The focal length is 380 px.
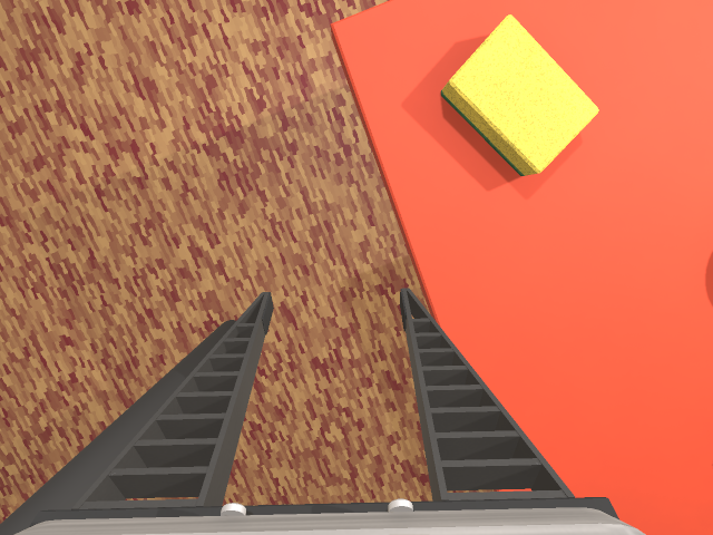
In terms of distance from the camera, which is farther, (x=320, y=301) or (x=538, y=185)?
(x=320, y=301)

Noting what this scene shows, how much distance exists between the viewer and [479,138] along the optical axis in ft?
1.061

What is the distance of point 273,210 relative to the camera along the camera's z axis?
111.0 cm

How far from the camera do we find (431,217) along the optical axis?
0.333m

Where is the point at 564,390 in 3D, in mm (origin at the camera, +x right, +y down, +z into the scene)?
(196, 116, 360)

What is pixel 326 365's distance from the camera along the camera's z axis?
118.5cm

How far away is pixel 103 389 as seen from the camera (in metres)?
1.183

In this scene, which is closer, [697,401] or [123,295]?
[697,401]

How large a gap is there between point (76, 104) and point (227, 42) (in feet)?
1.493

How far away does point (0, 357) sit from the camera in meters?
1.160

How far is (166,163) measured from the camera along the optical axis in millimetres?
1084

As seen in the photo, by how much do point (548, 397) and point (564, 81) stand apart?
0.274m

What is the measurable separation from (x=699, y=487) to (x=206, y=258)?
1112 millimetres

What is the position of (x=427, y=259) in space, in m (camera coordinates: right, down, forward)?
(0.063, -0.007, 0.338)

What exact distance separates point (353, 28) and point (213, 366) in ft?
0.962

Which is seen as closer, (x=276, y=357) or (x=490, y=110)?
(x=490, y=110)

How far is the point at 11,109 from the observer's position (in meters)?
1.054
